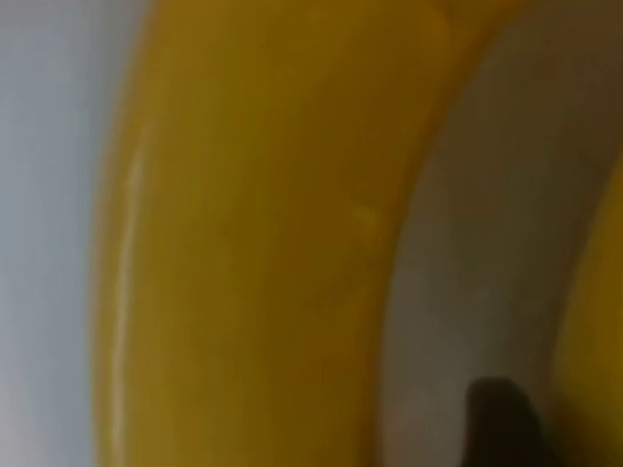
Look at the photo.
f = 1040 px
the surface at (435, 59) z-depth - 4.8 inches
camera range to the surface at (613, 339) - 4.2 inches
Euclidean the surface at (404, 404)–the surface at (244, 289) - 1.6 inches
